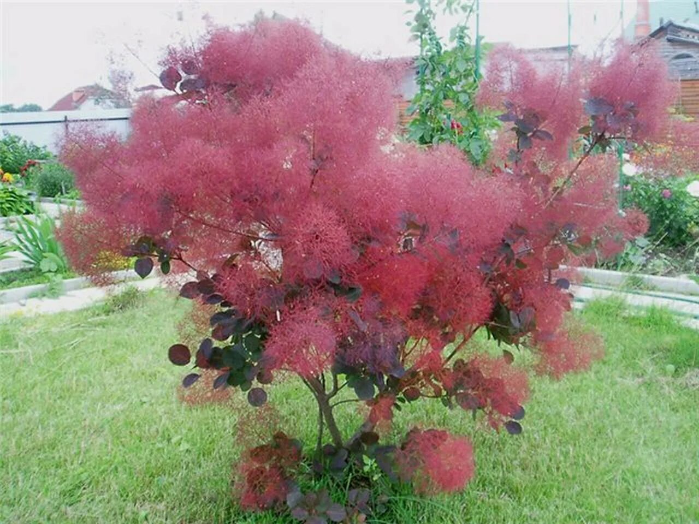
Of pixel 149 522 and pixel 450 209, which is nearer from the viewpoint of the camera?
pixel 450 209

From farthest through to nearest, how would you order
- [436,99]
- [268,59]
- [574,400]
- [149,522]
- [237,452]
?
[436,99]
[574,400]
[237,452]
[149,522]
[268,59]

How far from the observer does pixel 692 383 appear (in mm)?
2766

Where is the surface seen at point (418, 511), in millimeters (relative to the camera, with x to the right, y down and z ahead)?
(188, 678, 1814)

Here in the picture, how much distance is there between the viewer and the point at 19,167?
1193cm

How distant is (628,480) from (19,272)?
5.00 m

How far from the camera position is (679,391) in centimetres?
271

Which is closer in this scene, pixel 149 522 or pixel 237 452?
pixel 149 522

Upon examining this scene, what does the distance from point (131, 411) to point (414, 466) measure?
1.33 meters

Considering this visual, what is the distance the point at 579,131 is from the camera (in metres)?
1.73

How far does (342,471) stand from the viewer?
1.81m

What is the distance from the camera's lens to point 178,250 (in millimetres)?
1372

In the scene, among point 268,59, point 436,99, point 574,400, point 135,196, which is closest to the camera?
point 135,196

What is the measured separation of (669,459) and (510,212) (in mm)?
1189

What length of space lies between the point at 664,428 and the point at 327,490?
4.31 ft

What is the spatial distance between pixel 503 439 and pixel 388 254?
120 cm

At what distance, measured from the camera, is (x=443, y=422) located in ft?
7.88

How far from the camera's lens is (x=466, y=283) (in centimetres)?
153

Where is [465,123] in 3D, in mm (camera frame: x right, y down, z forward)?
(621, -741, 3570)

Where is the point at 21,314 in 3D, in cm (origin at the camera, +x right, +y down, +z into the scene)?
(-199, 32, 404)

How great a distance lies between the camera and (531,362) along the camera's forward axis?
7.43 feet

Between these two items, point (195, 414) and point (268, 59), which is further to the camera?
point (195, 414)

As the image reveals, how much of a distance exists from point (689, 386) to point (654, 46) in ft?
5.38
